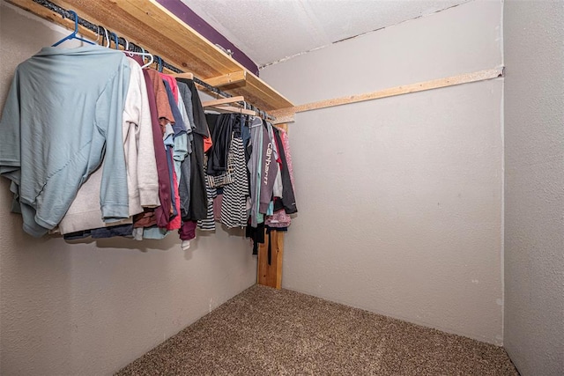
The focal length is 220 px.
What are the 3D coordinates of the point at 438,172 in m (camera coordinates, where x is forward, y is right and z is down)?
(1.63, 1.16, -0.12)

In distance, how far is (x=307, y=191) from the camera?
2143 mm

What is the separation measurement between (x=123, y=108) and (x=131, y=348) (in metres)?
1.36

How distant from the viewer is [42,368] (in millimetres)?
966

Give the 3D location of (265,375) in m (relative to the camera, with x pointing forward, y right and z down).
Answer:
(1.23, -0.09, 1.05)

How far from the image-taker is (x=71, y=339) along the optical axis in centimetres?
106

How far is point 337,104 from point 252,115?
2.60 feet

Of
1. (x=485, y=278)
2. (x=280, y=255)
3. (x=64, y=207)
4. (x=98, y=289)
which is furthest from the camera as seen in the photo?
(x=280, y=255)

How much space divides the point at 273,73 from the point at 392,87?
3.92ft

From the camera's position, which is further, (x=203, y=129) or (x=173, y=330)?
(x=173, y=330)

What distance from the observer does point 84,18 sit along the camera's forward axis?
1.10 metres

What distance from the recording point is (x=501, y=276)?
1443 millimetres

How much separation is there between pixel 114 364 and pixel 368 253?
6.01ft

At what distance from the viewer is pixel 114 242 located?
3.97ft

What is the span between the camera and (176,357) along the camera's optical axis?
52.7 inches

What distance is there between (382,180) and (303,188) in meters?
0.71

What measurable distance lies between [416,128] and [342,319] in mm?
1604

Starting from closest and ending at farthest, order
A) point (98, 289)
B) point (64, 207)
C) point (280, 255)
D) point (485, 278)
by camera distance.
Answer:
point (64, 207), point (98, 289), point (485, 278), point (280, 255)

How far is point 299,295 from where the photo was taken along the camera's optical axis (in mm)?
2121

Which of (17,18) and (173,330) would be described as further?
(173,330)

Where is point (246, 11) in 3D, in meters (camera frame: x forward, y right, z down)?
(1.65, -0.27, -1.32)

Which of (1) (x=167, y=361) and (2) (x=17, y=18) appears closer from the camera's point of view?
(2) (x=17, y=18)

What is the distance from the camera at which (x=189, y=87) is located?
119cm
